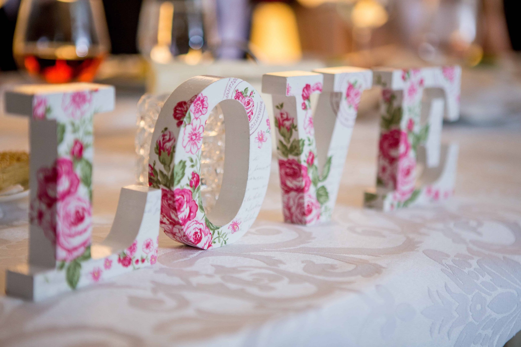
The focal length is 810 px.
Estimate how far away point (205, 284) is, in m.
0.46
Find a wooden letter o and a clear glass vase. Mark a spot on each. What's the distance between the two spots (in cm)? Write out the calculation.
Wooden letter o: pixel (187, 162), depth: about 49.4 cm
Clear glass vase: pixel (207, 146), depth: about 58.7 cm
Difference across the image: about 1.4 cm
Depth difference = 58.7 - 49.4 = 9.3 cm
Total distance = sqrt(difference across the image^2 + depth difference^2) = sqrt(1.4^2 + 9.3^2) = 9.4 cm
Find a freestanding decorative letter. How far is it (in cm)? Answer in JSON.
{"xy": [74, 197], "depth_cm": 44.7}
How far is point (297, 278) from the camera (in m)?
0.47
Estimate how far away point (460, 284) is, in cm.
49.4
